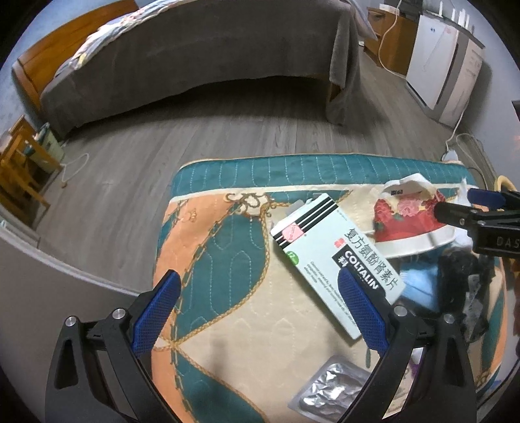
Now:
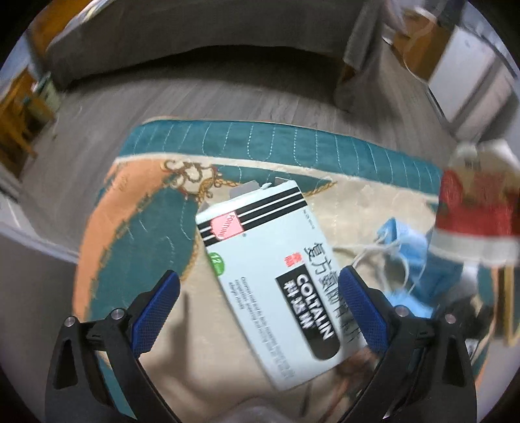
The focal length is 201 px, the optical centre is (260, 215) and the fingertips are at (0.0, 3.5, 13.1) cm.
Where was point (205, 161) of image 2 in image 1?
[258, 191]
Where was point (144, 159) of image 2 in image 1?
[206, 195]
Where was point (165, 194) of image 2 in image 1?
[233, 220]
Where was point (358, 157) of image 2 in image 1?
[363, 169]
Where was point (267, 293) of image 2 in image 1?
[328, 268]
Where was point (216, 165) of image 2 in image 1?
[267, 192]
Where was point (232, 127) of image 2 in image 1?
[271, 162]
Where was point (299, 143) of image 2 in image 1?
[321, 167]
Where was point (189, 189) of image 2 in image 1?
[252, 213]
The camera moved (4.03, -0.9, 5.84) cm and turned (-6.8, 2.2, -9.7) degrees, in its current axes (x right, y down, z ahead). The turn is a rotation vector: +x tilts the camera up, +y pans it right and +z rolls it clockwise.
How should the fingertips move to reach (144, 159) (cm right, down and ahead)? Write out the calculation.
Same point in image 1: (206, 195)
Lens distortion: too large to triangulate
Estimated depth ≈ 15.2 cm
Right of the camera ≈ -10.4 cm
Down from the camera ≈ -4.9 cm
Offset = (right, down, depth) - fingertips = (-10.4, -4.9, 15.2) - (0.0, 3.5, 13.1) = (-10.4, -8.4, 2.1) cm
Would closing now pinch that exact spot? no
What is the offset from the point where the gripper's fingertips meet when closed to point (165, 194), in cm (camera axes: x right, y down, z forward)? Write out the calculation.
Same point in image 1: (233, 220)
Lens distortion: too large to triangulate
Estimated depth ≈ 14.4 cm
Right of the camera ≈ -7.4 cm
Down from the camera ≈ -1.6 cm
Offset = (right, down, depth) - fingertips = (-7.4, -1.6, 14.4) - (0.0, 3.5, 13.1) = (-7.4, -5.1, 1.3) cm
Would closing now pinch that exact spot? no
